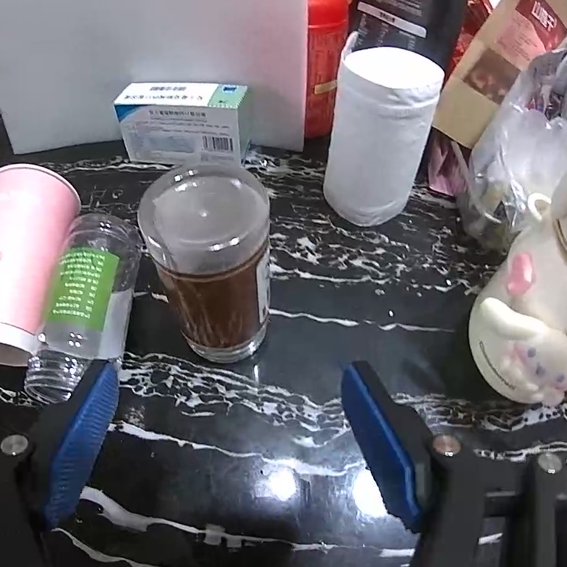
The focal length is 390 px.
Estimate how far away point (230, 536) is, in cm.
18.4
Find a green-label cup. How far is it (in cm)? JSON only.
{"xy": [85, 299], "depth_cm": 22.4}
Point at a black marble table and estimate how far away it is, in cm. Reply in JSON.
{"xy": [231, 488], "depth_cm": 20.3}
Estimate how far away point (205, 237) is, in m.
0.163
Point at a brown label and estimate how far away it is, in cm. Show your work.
Pixel: (212, 311)
Endpoints: (175, 312), (265, 289)
Span in the image = sqrt((265 - 175)**2 + (312 - 289)**2) = 93 px
True span ~ 4.9 cm
Distance from the camera = focal length * true span / span in the image = 390 * 4.9 / 93 = 20.5 cm
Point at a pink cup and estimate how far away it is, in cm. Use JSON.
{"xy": [16, 241], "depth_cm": 24.3}
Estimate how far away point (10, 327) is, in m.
0.220
